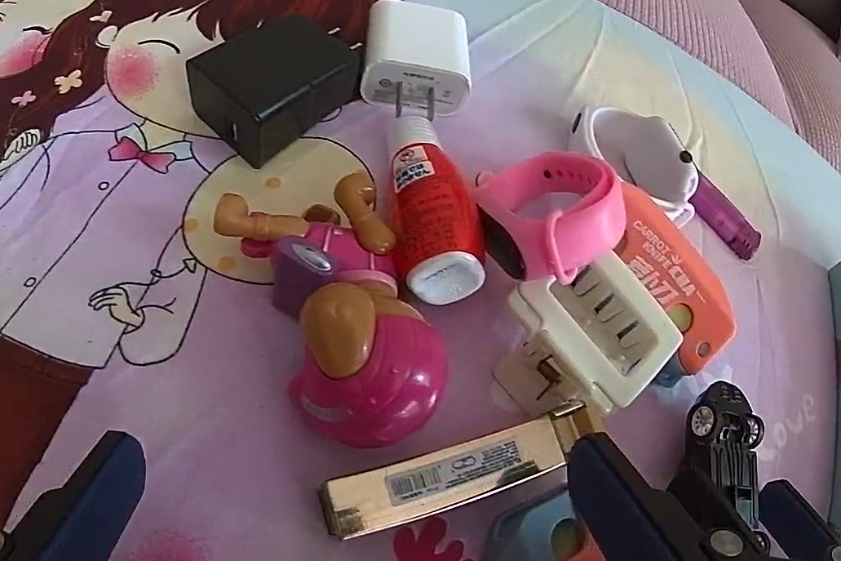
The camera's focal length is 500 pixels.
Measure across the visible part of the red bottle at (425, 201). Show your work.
Physical size ≈ 2.6 cm
Endpoints: (389, 206), (472, 196)
Size in the image = √((472 - 389)² + (206 - 196)²) = 84 px
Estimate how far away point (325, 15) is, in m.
0.207
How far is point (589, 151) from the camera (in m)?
0.176
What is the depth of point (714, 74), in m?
0.262
